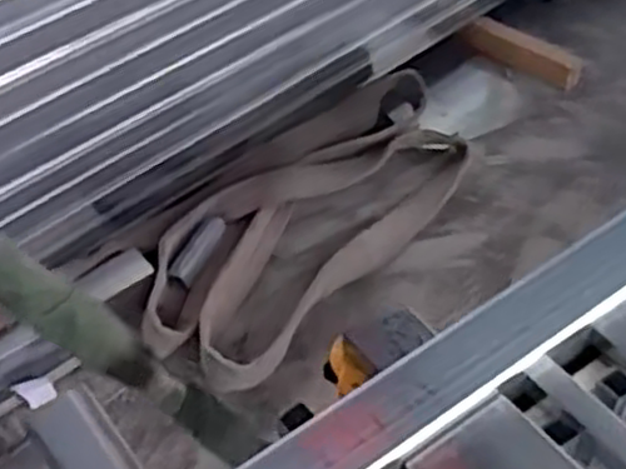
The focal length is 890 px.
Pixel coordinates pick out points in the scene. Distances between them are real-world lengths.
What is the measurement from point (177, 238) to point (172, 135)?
21.3 centimetres

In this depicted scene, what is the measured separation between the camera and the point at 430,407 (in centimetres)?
54.1

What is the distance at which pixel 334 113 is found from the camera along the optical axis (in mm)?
2069

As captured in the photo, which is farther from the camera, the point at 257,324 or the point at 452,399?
the point at 257,324

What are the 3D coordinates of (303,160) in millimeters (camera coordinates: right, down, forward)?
(-23, -160, 1960)

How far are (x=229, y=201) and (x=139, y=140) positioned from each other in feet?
0.720

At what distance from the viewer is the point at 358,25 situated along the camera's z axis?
6.723 ft

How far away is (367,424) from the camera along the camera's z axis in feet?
1.741

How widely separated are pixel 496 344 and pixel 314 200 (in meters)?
1.334

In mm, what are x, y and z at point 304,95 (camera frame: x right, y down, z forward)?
(-21, -312, 2024)

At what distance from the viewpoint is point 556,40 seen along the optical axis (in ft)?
7.579

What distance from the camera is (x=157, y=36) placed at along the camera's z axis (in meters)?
1.737

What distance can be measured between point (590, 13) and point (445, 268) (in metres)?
0.936

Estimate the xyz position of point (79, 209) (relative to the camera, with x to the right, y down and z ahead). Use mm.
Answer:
(-461, -48, 1740)

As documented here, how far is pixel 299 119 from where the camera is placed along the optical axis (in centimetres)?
203.1

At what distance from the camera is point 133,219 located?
5.879 feet

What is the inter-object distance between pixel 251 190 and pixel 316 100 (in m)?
0.312

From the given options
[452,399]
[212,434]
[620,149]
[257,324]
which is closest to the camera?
[452,399]

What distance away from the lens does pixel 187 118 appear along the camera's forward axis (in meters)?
1.840

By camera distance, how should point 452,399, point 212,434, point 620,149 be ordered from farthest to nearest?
point 620,149
point 212,434
point 452,399

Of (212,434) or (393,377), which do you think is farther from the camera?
(212,434)

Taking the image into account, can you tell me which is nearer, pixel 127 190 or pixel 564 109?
pixel 127 190

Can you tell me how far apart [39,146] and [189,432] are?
958 millimetres
